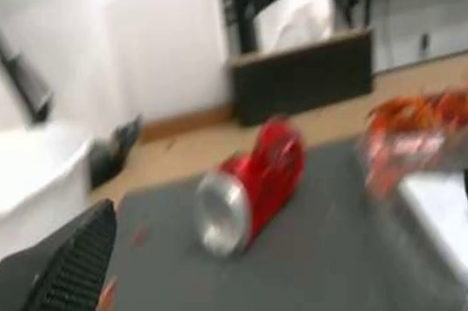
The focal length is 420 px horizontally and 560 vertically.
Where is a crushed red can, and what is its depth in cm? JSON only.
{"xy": [240, 197], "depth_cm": 33.7}
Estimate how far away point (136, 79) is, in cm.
68.5
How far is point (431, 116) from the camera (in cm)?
43.9
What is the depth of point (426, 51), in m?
2.879
